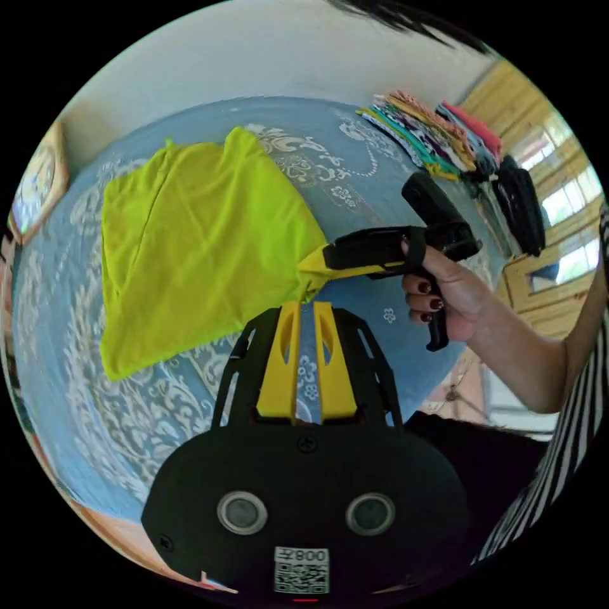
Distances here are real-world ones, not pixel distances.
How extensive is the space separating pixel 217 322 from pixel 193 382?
0.281 ft

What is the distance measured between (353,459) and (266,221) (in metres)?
0.262

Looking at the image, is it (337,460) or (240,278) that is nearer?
(337,460)

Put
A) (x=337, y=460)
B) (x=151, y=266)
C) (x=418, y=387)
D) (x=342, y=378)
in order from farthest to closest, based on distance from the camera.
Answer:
(x=418, y=387) > (x=151, y=266) > (x=342, y=378) > (x=337, y=460)

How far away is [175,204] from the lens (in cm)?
19.1

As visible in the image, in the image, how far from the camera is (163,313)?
7.14 inches

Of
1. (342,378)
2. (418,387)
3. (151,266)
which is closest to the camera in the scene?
(342,378)

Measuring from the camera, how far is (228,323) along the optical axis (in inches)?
8.28

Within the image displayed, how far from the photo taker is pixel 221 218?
0.710 feet

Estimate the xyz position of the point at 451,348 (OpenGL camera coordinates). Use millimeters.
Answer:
(317, -85, -306)

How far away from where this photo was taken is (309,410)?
0.718 ft

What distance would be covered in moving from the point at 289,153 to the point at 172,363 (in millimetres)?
470

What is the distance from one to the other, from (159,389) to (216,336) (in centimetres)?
11.5

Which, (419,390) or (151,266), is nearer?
(151,266)

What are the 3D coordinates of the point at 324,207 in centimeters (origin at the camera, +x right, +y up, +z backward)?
(3.2, 18.8, -29.4)

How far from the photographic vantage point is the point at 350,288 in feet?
0.883

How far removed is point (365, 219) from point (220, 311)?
0.998ft

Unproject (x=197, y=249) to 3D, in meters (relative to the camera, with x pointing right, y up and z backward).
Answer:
(-0.146, 0.080, -0.203)

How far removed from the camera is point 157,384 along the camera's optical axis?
0.573ft

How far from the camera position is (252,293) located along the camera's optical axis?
222mm

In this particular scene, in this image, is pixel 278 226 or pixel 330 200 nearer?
pixel 278 226

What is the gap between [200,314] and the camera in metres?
0.198

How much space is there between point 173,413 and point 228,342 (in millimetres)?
129
